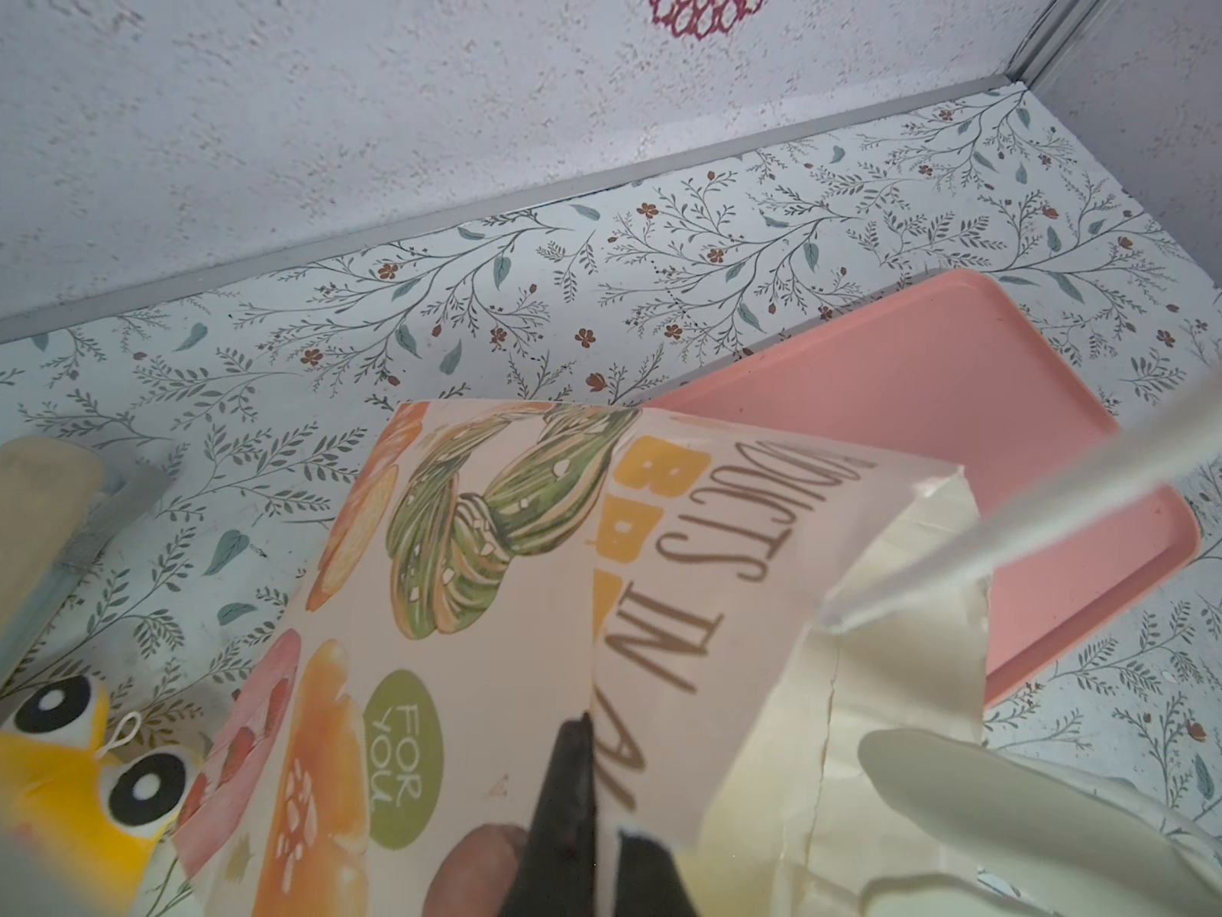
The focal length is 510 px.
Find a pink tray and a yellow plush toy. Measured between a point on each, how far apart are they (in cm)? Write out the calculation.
Pink tray: pixel (929, 374), depth ≈ 42.8 cm
Yellow plush toy: pixel (89, 807), depth ≈ 23.8 cm
Difference in the image plane ≈ 55.8 cm
Depth difference = 42.8 − 23.8 = 19.0 cm
Total distance = √(difference in the image plane² + depth difference²) = √(55.8² + 19.0²) = 58.9 cm
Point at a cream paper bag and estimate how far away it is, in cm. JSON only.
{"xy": [538, 520], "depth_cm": 12.0}
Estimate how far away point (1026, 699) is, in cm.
34.2
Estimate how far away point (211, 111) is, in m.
0.35
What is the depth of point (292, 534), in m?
0.35
